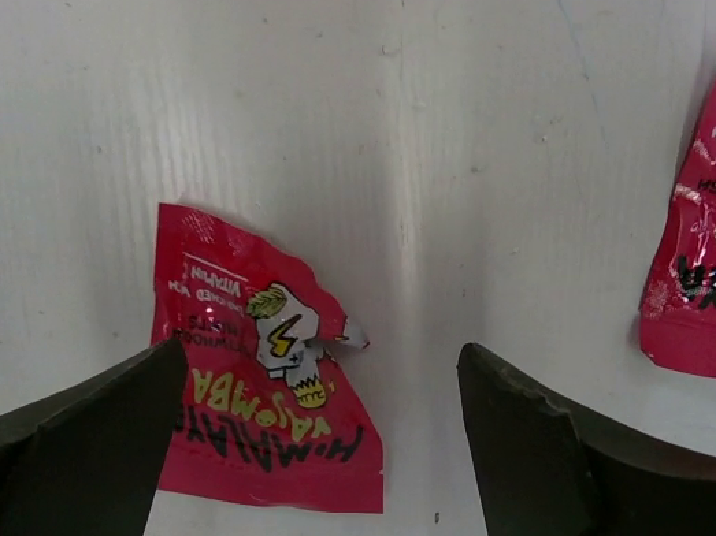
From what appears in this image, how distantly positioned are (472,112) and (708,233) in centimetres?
8.5

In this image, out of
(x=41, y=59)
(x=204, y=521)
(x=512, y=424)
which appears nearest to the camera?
(x=512, y=424)

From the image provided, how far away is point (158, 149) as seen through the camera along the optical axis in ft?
0.572

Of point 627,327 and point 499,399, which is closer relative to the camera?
point 499,399

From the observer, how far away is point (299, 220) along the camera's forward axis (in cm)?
17.9

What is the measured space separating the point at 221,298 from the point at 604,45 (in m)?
0.144

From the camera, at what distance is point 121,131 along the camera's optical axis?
0.173 m

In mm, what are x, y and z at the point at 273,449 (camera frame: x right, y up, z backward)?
(-28, -61, -176)

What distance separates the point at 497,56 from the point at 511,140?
0.026m

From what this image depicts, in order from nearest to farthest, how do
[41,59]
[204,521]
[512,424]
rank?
[512,424]
[41,59]
[204,521]

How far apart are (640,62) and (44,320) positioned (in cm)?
21.5

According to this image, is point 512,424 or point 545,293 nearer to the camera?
point 512,424

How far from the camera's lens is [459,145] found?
0.577 feet

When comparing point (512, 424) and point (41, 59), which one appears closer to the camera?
point (512, 424)

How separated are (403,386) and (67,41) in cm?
15.8

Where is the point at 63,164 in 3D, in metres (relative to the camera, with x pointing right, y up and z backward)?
(-0.097, 0.034, -0.174)

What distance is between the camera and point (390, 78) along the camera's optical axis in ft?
0.565

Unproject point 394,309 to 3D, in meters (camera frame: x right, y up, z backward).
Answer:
(0.013, -0.014, -0.184)

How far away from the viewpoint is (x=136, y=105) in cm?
17.2

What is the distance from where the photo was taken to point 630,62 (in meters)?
0.173

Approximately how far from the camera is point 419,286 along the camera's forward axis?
18.3cm

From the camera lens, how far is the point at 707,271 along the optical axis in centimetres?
17.5

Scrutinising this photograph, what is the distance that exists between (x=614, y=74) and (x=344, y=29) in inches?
3.39
